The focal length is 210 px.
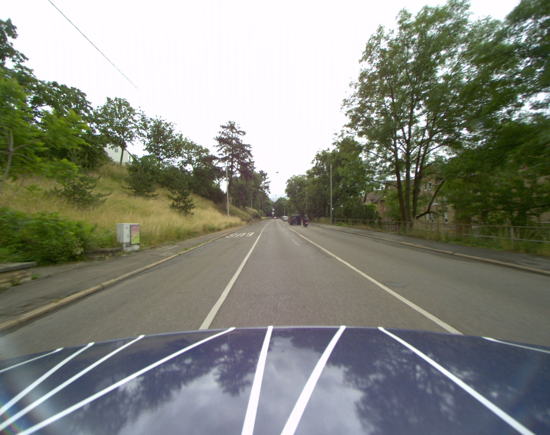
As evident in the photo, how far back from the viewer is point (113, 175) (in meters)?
31.2

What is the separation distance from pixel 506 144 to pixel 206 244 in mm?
16174

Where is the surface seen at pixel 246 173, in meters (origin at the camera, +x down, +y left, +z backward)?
(-8.60, 5.50, -41.58)

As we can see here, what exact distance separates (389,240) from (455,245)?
2971mm

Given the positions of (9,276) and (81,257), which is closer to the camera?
(9,276)

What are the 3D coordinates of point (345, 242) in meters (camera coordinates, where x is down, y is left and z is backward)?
(1.41, -3.91, -11.99)

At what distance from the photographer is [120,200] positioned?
18.9 meters

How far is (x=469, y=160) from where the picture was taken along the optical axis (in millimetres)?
10792

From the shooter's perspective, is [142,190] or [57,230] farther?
[142,190]

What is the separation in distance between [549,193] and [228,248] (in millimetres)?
16859

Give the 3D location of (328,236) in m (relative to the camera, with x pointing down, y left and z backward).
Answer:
(1.37, -3.86, -15.42)

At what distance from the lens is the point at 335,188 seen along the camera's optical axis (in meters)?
33.4

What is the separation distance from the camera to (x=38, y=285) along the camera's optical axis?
557cm

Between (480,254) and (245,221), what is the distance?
39.6 m

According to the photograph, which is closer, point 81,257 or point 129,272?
point 129,272

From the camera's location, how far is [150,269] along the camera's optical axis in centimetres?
740

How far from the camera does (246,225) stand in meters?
40.7

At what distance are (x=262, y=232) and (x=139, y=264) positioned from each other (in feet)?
47.9

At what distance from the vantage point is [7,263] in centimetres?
654

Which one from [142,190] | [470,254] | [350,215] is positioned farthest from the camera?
[350,215]

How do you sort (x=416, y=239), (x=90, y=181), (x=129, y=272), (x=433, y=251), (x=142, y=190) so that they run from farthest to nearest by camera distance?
(x=142, y=190) > (x=90, y=181) > (x=416, y=239) > (x=433, y=251) > (x=129, y=272)

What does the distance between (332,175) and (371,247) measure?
27690mm

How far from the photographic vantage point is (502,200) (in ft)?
37.5
